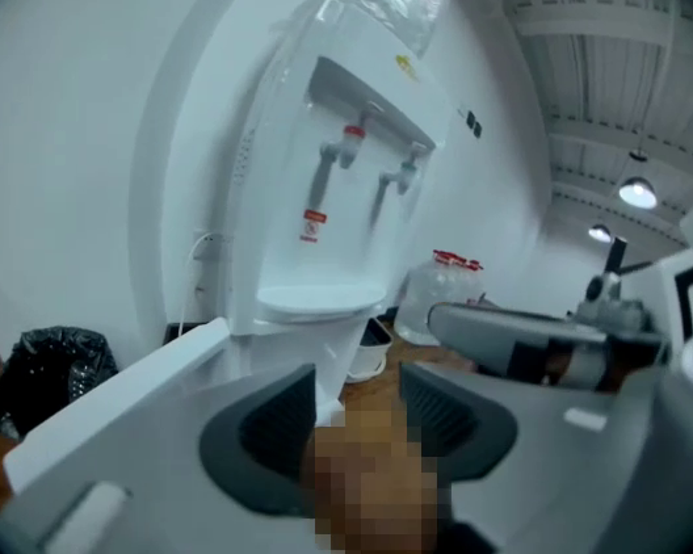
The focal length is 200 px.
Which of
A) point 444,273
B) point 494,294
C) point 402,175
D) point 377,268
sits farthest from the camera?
point 494,294

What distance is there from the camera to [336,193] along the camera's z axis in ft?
0.839

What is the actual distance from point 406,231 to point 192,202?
553mm

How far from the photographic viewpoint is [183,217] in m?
0.439

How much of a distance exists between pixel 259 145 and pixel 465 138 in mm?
1268

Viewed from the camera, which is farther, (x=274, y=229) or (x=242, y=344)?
(x=242, y=344)

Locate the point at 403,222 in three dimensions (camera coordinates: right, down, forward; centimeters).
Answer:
(10.1, -9.6, 33.5)

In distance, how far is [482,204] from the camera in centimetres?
127.5

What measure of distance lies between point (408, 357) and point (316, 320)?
2.425 feet

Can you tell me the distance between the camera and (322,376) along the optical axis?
1.617 feet

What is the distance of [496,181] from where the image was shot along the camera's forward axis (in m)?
1.291

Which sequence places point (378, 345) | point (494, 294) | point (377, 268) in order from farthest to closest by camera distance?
point (494, 294) → point (378, 345) → point (377, 268)

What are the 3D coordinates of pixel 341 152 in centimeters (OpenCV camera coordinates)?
(-0.5, -13.6, 19.4)

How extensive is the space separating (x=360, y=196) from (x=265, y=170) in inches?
5.84

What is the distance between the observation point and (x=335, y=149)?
211mm

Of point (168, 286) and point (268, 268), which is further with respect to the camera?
point (168, 286)

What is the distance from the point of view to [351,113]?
0.675 feet

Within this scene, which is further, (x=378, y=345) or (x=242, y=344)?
(x=378, y=345)

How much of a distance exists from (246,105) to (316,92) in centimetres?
42.9

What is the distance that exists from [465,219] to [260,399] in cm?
149.0

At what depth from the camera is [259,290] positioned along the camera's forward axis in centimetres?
22.6

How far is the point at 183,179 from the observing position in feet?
1.314

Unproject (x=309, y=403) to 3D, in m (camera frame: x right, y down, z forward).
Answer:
(-0.021, 0.071, 0.100)
